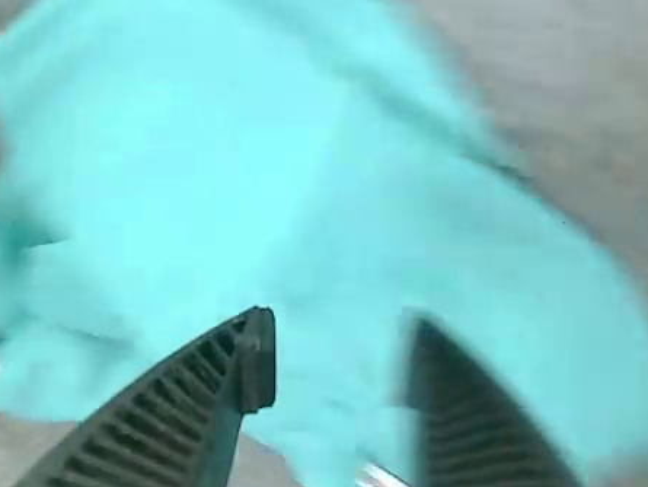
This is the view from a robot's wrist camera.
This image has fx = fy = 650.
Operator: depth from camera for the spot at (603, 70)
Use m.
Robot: Depth: 0.206 m.
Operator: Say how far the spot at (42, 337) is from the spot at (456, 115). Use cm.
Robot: I'd say 15.3 cm.
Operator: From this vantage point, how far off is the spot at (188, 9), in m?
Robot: Around 0.198 m.
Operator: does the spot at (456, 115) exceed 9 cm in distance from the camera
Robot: yes
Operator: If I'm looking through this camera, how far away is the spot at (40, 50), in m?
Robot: It's about 0.199 m away.
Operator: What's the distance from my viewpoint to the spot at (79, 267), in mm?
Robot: I'd say 214 mm.
